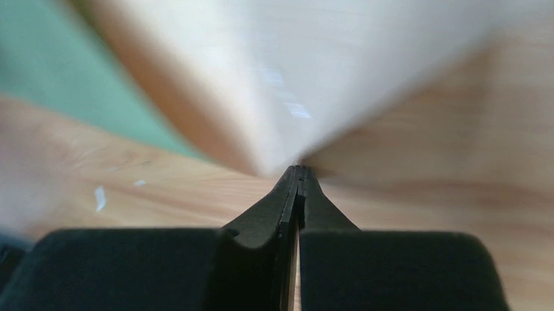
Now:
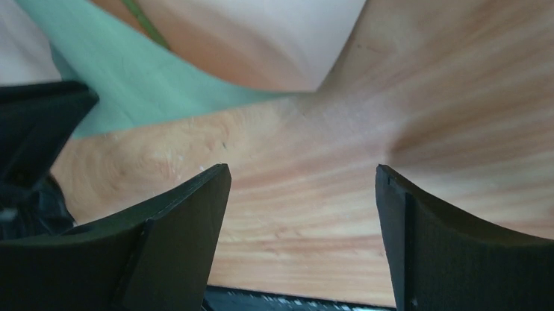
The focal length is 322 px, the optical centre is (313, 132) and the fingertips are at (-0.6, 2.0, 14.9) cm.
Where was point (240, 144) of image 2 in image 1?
[163, 171]
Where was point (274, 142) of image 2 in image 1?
[200, 184]
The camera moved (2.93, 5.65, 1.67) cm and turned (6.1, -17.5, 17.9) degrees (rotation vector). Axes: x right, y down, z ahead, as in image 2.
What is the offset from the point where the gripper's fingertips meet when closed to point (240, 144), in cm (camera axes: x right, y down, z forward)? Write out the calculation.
In image 1: (163, 171)
Lens distortion: small
Corrected for the turn = (163, 171) rotated by (-6.1, 17.5, -17.9) degrees = (290, 229)
Parallax in y = 229 - 144 = 85 px
Pixels from centre = 229 - 132 = 97 px
Depth = (focal length × move down - pixels from centre × move ahead) / parallax = (322 × 5.65 - 97 × 1.67) / 85 = (1819.3 - 161.99) / 85 = 1657.31 / 85 = 19.5 cm
Right of the camera = (x - centre x) × depth / focal length = (240 - 313) × 19.5 / 322 = -4.4 cm
Down from the camera = (y - centre y) × depth / focal length = (144 - 132) × 19.5 / 322 = 0.7 cm
From the fingertips = (right, down, depth) - fingertips = (-4.4, 0.7, 19.5) - (-0.6, 2.0, 14.9) = (-3.8, -1.3, 4.6) cm
Is that point where the fingertips would close? no
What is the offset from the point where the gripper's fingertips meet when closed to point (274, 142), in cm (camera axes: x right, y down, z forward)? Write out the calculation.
In image 1: (200, 184)
Lens distortion: small
Corrected for the turn = (200, 184) rotated by (-6.1, 17.5, -17.9) degrees = (326, 233)
Parallax in y = 233 - 142 = 91 px
Pixels from centre = 233 - 132 = 101 px
Depth = (focal length × move down - pixels from centre × move ahead) / parallax = (322 × 5.65 - 101 × 1.67) / 91 = (1819.3 - 168.67) / 91 = 1650.63 / 91 = 18.1 cm
Right of the camera = (x - centre x) × depth / focal length = (274 - 313) × 18.1 / 322 = -2.2 cm
Down from the camera = (y - centre y) × depth / focal length = (142 - 132) × 18.1 / 322 = 0.6 cm
From the fingertips = (right, down, depth) - fingertips = (-2.2, 0.6, 18.1) - (-0.6, 2.0, 14.9) = (-1.6, -1.4, 3.2) cm
Is that point where the fingertips would close? no
